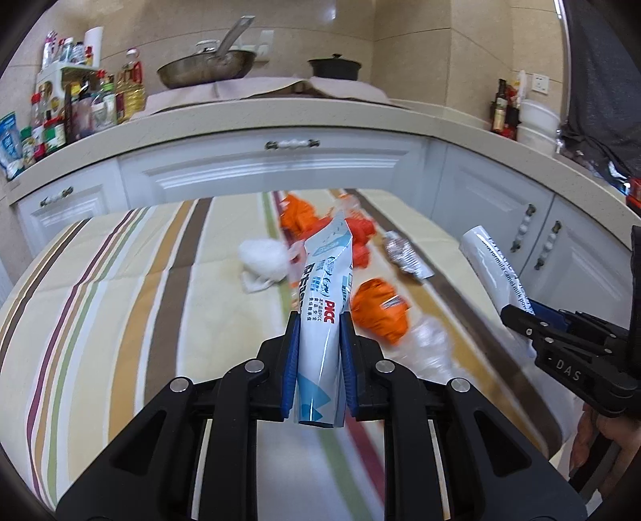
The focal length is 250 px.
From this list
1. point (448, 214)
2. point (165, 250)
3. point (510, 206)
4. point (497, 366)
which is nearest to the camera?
point (497, 366)

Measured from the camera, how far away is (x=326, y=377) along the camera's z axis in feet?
0.308

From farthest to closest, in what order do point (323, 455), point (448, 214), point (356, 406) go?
1. point (448, 214)
2. point (323, 455)
3. point (356, 406)

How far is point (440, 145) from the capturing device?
0.595 m

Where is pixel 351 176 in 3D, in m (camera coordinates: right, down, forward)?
(0.076, -0.210, 0.603)

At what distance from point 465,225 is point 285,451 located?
2.150ft

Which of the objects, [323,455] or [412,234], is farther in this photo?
[412,234]

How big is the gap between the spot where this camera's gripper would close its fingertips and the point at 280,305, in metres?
0.100

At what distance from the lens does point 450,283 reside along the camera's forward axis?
0.258m

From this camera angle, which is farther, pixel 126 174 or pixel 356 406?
pixel 126 174

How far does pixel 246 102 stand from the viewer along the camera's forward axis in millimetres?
396

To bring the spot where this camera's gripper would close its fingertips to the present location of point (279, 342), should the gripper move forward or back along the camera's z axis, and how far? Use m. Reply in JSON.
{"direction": "back", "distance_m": 0.037}

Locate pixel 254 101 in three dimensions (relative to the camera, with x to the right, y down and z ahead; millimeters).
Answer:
(-131, -308, 400)

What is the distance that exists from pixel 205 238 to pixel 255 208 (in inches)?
4.30

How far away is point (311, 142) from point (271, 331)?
1.398 ft

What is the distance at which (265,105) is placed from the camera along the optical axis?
0.412 m

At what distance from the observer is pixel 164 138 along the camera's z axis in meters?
0.370

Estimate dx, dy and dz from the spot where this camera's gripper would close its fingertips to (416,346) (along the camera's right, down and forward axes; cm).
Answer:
(6.2, 2.2, 1.6)

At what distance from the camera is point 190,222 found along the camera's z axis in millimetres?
350

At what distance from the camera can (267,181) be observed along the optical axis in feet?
1.749

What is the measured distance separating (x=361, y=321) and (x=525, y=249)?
0.483 metres

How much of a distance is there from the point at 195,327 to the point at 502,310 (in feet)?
0.876

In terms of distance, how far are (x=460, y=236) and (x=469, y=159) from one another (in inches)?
8.40

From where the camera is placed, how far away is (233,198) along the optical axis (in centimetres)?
42.4

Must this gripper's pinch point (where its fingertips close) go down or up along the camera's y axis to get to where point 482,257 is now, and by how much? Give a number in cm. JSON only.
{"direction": "up", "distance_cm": 3.6}

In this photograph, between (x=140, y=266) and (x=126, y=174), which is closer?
(x=140, y=266)

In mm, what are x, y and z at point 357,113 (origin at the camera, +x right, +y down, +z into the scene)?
(81, -330, 487)
